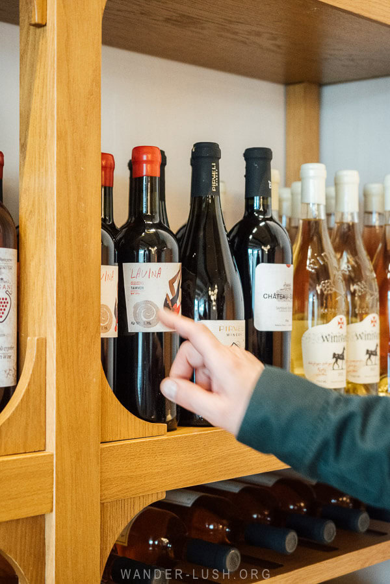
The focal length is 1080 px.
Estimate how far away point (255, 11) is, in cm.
120.1
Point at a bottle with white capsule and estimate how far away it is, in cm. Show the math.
Position in the image: (316, 292)
Opposite edges: (311, 163), (322, 385)
Size in the image = √((322 - 311)² + (385 - 163)²) = 222 px
True size ≈ 27.0 cm
Distance = focal length × true size / size in the image = 1080 × 27.0 / 222 = 131.4 cm
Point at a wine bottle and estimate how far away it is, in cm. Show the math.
Position in the image: (146, 298)
Opposite edges: (146, 146), (146, 418)
Size in the image = 418 - 146 = 272 px
True size ≈ 27.2 cm
Distance = focal length × true size / size in the image = 1080 × 27.2 / 272 = 108.0 cm
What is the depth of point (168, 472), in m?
1.046
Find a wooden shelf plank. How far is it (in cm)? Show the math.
Position in the image: (177, 461)
Opposite edges: (100, 470), (282, 462)
Size in the image = √((282 - 100)² + (470 - 462)²) = 182 px
True size ≈ 17.8 cm
Distance = focal length × true size / size in the image = 1080 × 17.8 / 182 = 105.6 cm
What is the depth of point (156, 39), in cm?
128.7
